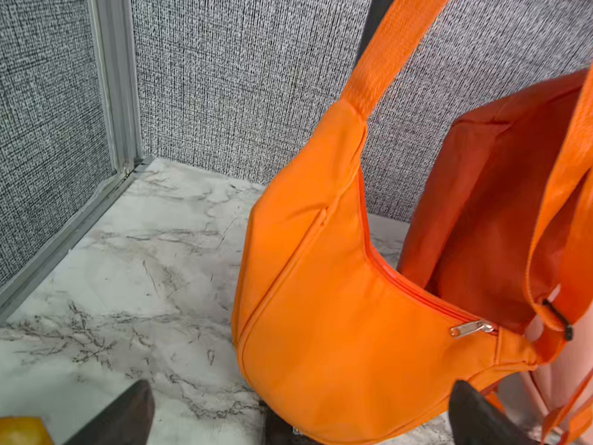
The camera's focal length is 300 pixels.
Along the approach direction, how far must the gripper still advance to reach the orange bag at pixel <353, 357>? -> Roughly 12.0 cm ahead of the tips.
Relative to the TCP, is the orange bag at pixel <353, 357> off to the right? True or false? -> True.
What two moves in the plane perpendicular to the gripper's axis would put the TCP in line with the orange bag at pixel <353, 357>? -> You'd move 5.0 cm to the right and 12.5 cm down.
